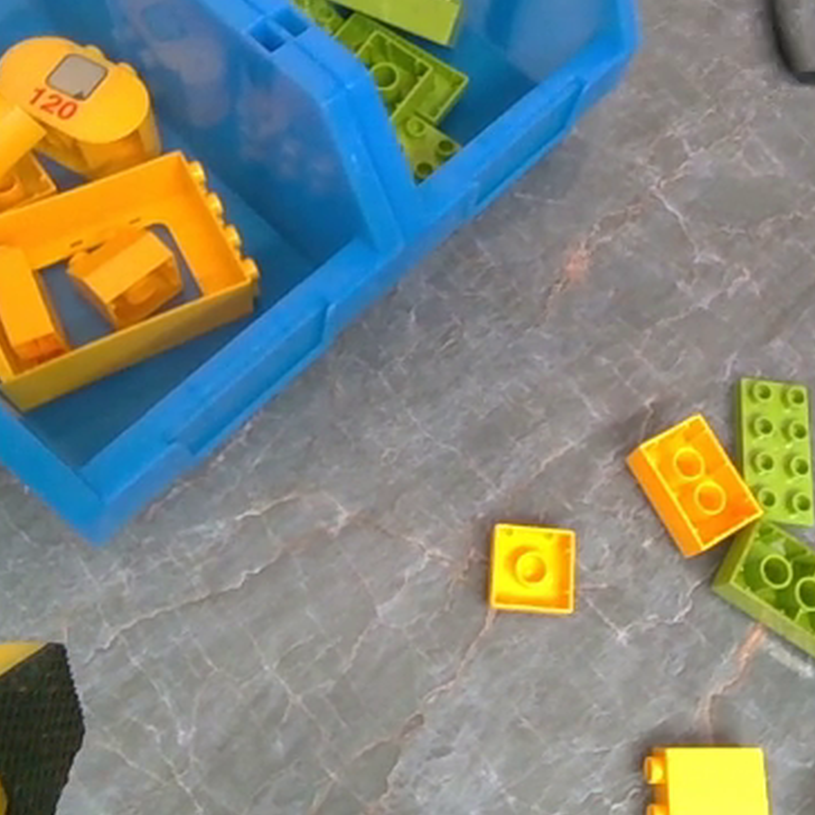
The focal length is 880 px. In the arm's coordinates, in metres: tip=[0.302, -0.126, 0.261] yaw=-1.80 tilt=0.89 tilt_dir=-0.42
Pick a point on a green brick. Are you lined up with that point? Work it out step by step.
Green brick: at (789, 587)
Spot straight below the gripper: (356, 728)
Gap right in the image ≈ 0.166 m
Gap up in the image ≈ 0.052 m
Image right, in the arm's axes = (cos(yaw), sin(yaw)) = (cos(-1.80), sin(-1.80)) = (-0.227, -0.974)
Image up, in the arm's axes = (-sin(yaw), cos(yaw)) = (0.974, -0.227)
Move = gap right * image right + gap up * image up = 0.166 * (-0.227, -0.974) + 0.052 * (0.974, -0.227) = (0.013, -0.173) m
Target = tip + move = (0.302, -0.126) + (0.013, -0.173) = (0.315, -0.299) m
Length of the move = sqrt(0.013^2 + (-0.173)^2) = 0.173 m
Lined up (within 0.02 m)? 0.173 >= 0.02, so no
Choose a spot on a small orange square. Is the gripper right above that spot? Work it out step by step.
Small orange square: at (531, 576)
Spot straight below the gripper: (356, 728)
Gap right in the image ≈ 0.063 m
Gap up in the image ≈ 0.055 m
Image right, in the arm's axes = (cos(yaw), sin(yaw)) = (cos(-1.80), sin(-1.80)) = (-0.227, -0.974)
Image up, in the arm's axes = (-sin(yaw), cos(yaw)) = (0.974, -0.227)
Move = gap right * image right + gap up * image up = 0.063 * (-0.227, -0.974) + 0.055 * (0.974, -0.227) = (0.039, -0.074) m
Target = tip + move = (0.302, -0.126) + (0.039, -0.074) = (0.341, -0.200) m
Length of the move = sqrt(0.039^2 + (-0.074)^2) = 0.084 m
Lined up (within 0.02 m)? 0.084 >= 0.02, so no
